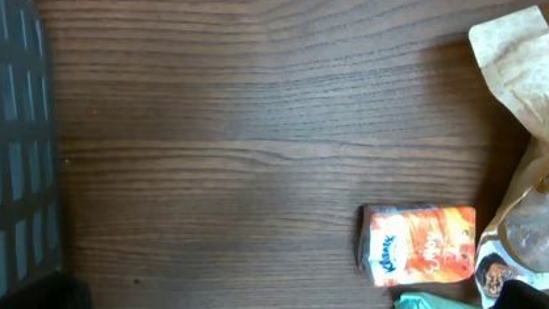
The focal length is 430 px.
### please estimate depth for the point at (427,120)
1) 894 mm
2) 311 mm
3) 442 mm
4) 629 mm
2

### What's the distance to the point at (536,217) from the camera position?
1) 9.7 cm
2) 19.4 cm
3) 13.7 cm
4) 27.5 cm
4

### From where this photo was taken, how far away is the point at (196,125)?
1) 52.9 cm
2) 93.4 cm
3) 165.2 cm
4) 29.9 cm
4

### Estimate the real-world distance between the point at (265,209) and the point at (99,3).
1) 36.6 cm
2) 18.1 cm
2

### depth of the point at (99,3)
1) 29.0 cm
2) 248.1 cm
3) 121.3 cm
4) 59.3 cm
1

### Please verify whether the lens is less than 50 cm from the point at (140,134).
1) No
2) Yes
2

